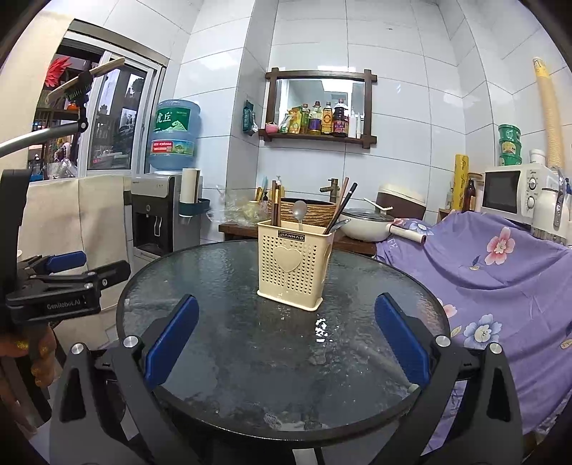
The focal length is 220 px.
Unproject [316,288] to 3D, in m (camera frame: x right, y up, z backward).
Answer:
(0.059, -0.110, -0.406)

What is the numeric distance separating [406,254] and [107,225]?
4.862ft

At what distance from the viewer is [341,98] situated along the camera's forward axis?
1.277 m

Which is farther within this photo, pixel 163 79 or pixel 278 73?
pixel 278 73

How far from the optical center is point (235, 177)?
1244mm

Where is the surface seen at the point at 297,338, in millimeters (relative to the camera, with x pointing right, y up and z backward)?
(20, -175, -329)

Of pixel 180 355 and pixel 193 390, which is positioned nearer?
pixel 193 390

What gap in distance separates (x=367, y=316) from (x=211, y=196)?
41.16 inches

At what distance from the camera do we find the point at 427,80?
1054mm

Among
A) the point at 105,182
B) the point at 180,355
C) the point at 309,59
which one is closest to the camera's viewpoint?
the point at 180,355

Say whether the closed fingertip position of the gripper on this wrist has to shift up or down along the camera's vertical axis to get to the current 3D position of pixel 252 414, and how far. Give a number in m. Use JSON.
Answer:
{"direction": "down", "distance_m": 0.167}

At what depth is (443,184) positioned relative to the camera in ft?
3.904

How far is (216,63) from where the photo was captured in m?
1.029

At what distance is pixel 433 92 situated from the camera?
106.4 cm

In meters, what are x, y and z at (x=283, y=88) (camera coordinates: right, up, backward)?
(-0.014, 1.031, -1.363)

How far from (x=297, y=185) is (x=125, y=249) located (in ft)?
3.851

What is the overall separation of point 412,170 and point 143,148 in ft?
5.600

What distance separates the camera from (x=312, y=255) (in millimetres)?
390

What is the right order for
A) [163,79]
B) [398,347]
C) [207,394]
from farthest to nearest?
[163,79], [207,394], [398,347]

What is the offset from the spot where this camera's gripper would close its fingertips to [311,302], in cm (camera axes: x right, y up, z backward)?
(5.0, -10.4, -28.3)

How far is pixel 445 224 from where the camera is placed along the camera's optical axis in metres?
0.999

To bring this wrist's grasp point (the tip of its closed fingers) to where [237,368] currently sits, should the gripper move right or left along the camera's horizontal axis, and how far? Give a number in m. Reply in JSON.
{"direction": "left", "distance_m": 0.065}

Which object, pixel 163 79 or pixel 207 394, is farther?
pixel 163 79

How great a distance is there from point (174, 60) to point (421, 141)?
1.769 metres

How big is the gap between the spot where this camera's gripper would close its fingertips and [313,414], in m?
0.183

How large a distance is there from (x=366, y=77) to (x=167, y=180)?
54.44 inches

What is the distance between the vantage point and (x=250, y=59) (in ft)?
3.549
